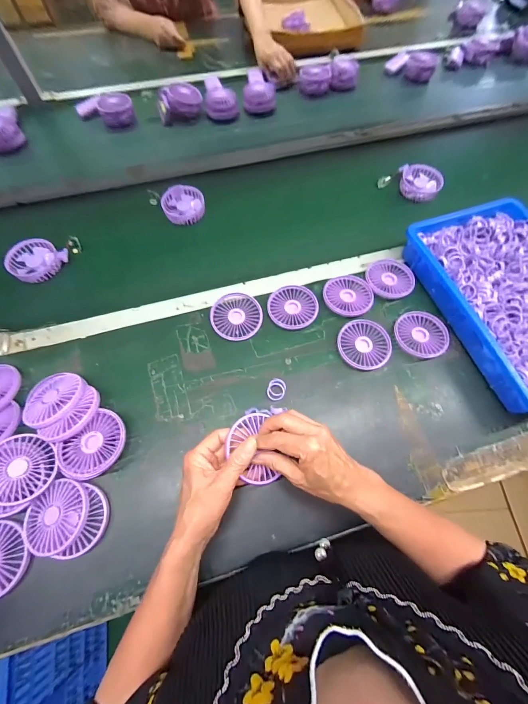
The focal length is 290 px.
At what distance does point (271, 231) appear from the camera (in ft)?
2.872

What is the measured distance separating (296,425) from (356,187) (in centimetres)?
72.8

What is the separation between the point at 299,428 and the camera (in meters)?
0.337

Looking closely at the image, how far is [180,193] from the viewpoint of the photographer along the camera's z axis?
2.071 ft

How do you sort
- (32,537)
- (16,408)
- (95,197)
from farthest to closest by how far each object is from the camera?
(95,197)
(16,408)
(32,537)

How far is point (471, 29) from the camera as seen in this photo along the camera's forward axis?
1.033m

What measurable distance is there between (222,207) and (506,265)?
2.248 feet

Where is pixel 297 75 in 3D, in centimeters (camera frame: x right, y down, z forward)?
(9.7, -79.9, 83.9)

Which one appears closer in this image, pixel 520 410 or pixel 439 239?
pixel 520 410

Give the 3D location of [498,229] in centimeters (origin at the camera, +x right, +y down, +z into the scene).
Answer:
(43.3, -22.6, 53.6)

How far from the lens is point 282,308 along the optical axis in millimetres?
514

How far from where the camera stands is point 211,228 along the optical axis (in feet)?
2.799

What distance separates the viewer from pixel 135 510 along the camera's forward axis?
1.313ft

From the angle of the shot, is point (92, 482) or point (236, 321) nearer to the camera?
point (92, 482)

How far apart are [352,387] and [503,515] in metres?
0.646

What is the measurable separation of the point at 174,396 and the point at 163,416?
0.034 m

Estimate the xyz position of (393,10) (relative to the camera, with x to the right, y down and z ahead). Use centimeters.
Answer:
(44.8, -118.2, 100.5)

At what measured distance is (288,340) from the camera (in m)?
0.500

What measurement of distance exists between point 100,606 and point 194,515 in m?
0.197

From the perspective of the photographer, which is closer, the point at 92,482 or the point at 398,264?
the point at 92,482

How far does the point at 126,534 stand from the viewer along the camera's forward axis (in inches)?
15.27

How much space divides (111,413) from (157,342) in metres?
0.134

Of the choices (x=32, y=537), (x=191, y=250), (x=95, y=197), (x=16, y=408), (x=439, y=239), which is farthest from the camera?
(x=191, y=250)
